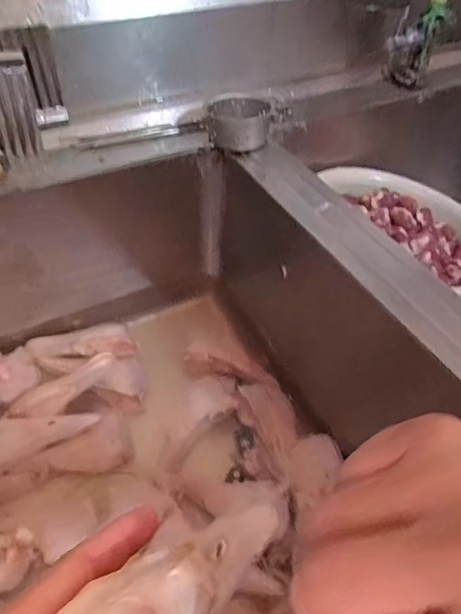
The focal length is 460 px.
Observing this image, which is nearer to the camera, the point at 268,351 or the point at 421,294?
the point at 421,294

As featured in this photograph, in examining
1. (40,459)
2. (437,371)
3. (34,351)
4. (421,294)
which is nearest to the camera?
(437,371)

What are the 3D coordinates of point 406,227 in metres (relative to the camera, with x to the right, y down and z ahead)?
(0.229, -0.103, 0.596)

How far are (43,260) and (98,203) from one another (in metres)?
0.097

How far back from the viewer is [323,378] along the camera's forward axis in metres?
0.502

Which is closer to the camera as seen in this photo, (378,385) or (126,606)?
(126,606)

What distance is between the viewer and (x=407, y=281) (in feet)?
1.198

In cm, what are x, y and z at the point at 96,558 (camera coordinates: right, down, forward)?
(-5.5, 10.3, 18.7)

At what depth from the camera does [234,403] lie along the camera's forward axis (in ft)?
1.707

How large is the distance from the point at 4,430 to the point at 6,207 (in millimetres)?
248

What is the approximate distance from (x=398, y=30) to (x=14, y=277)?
1.839 feet

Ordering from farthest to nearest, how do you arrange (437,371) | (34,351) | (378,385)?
(34,351), (378,385), (437,371)

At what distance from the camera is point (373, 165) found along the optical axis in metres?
0.680

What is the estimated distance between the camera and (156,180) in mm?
545

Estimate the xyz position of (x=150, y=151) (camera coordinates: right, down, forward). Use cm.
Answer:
(-8.8, -17.2, 50.6)

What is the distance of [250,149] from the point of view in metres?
0.498

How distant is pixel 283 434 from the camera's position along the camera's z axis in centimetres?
49.7

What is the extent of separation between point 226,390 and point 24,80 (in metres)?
0.379

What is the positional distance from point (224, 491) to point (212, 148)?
0.368m

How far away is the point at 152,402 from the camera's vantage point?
1.759 feet

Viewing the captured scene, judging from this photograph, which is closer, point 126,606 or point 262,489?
point 126,606

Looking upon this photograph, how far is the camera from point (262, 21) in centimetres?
53.9

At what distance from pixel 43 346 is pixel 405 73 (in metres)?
0.597
